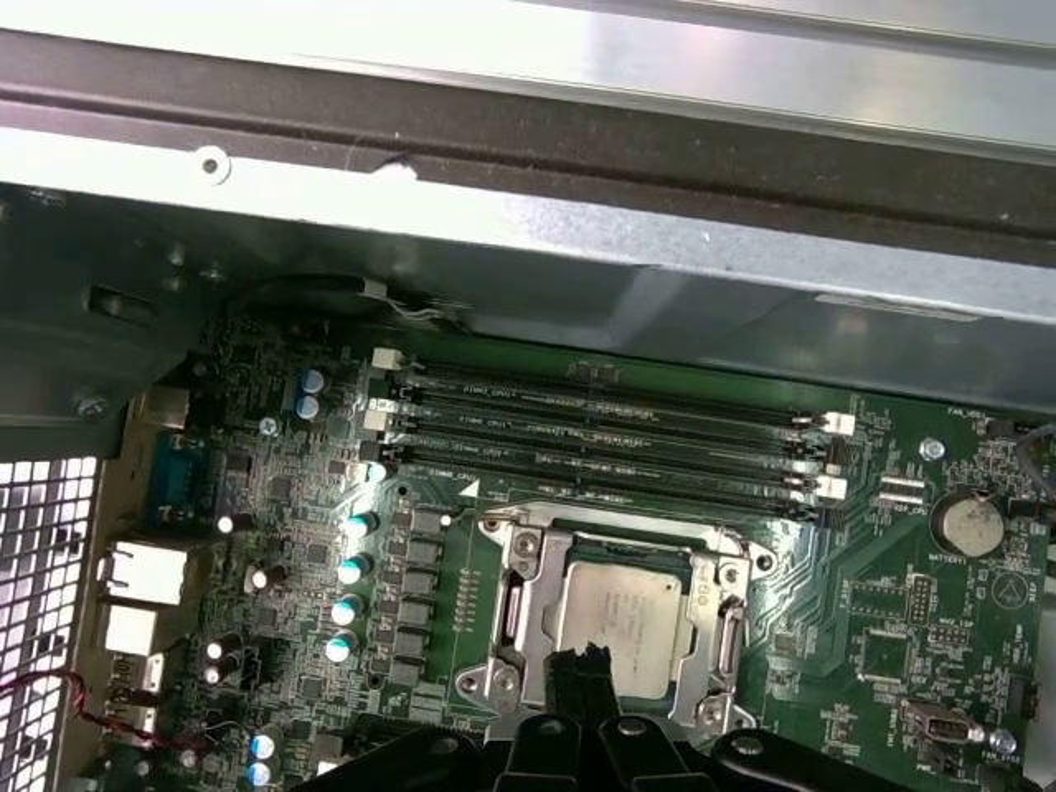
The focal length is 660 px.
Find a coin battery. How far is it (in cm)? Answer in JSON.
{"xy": [966, 525], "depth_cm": 21.6}
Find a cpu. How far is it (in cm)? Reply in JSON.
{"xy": [622, 614], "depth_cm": 21.5}
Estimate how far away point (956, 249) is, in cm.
7.7
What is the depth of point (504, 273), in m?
0.155
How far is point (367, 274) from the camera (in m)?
0.177
